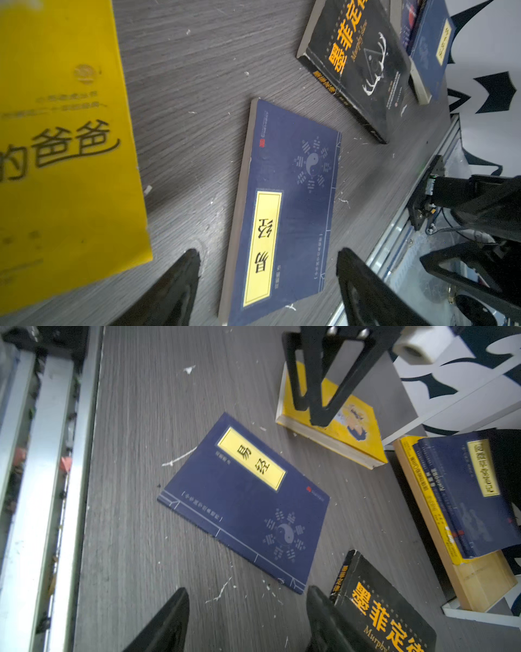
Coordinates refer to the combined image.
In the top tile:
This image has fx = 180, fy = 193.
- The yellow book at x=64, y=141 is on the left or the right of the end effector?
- left
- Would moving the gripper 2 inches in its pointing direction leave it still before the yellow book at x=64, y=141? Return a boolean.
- false
